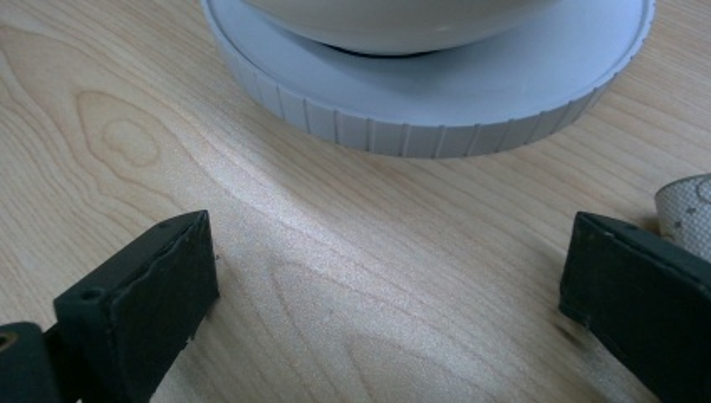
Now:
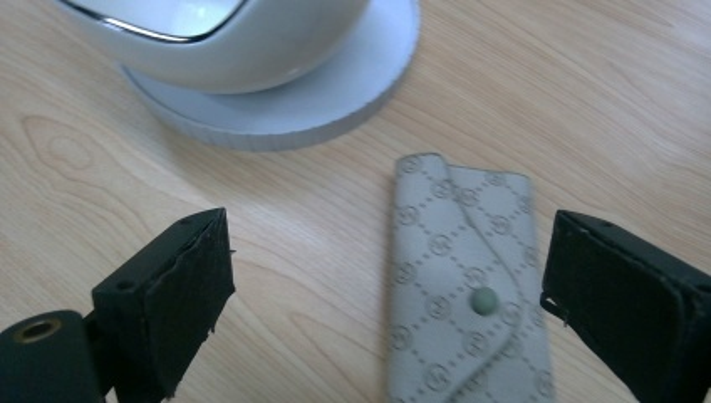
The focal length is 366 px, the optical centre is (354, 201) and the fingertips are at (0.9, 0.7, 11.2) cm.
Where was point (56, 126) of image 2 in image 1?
[118, 105]
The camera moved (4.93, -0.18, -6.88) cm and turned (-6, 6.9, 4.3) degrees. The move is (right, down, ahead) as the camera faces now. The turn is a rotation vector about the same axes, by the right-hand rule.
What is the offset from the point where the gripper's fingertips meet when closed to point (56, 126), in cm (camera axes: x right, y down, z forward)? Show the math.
In image 1: (118, 105)
Lens distortion: small
Without the rotation = (118, 105) rotated by (6, -6.9, -4.3) degrees = (31, 74)
Parallax in y = 74 - 126 = -52 px
Pixels from centre = 74 - 201 = -127 px
Depth = (focal length * move down - pixels from centre * move ahead) / parallax = (366 * (-0.18) - (-127) * (-6.88)) / (-52) = (-65.88 - 873.76) / (-52) = -939.64 / (-52) = 18.1 cm
Right of the camera: about -15.0 cm
Down from the camera: about -3.7 cm
From the fingertips = (right, down, depth) - fingertips = (-15.0, -3.7, 18.1) - (0.9, 0.7, 11.2) = (-15.9, -4.4, 6.9) cm
If I closed now, would that point be between the fingertips? no
